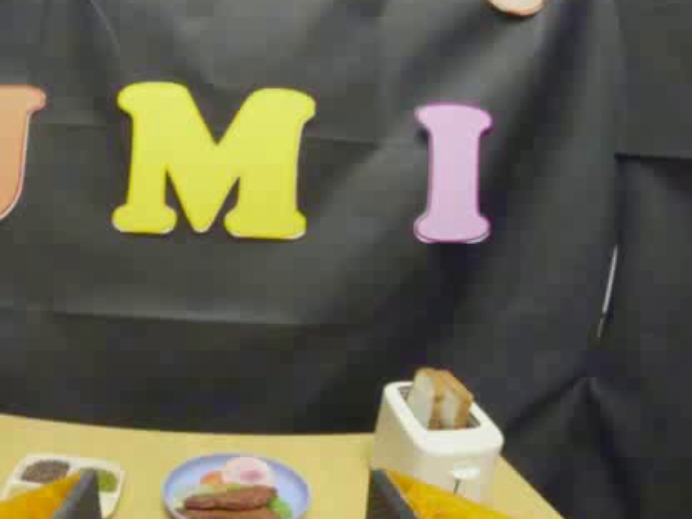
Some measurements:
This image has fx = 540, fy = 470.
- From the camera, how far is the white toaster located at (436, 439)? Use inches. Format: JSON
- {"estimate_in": 24.7}
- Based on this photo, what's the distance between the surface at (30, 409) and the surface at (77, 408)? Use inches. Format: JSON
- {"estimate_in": 3.8}
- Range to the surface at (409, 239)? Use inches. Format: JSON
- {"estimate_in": 40.5}
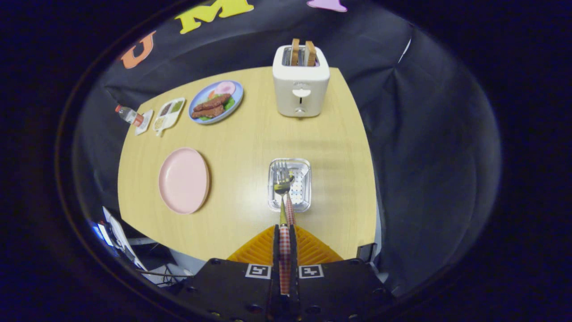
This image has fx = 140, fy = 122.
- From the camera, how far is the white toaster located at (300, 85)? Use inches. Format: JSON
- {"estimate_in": 10.0}
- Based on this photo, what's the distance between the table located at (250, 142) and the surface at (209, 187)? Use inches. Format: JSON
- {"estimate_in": 7.0}
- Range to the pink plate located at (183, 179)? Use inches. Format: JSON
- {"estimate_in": 13.1}
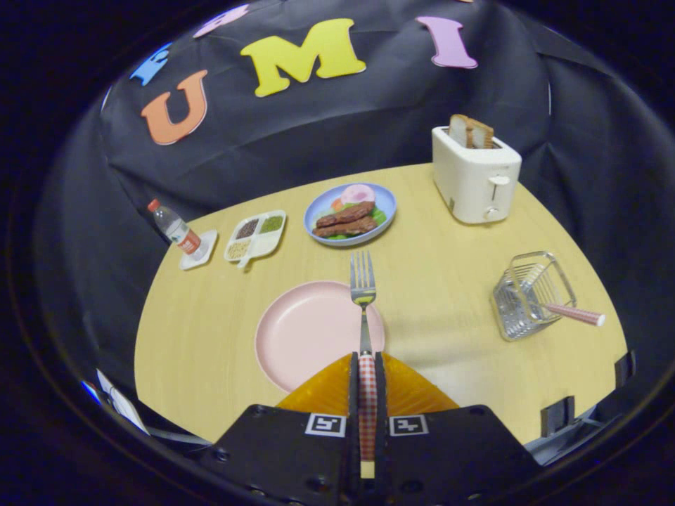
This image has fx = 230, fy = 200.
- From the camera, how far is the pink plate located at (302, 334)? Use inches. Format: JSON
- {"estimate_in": 12.8}
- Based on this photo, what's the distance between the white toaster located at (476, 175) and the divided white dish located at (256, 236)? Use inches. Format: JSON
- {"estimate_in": 18.7}
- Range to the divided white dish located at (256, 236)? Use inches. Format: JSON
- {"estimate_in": 20.2}
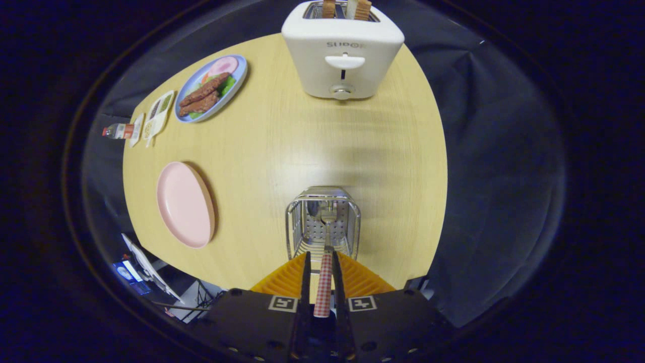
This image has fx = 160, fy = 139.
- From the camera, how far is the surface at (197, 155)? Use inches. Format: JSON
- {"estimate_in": 9.8}
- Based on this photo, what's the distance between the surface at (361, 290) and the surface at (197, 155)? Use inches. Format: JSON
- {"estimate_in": 14.4}
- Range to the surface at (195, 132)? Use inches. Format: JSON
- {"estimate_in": 9.5}
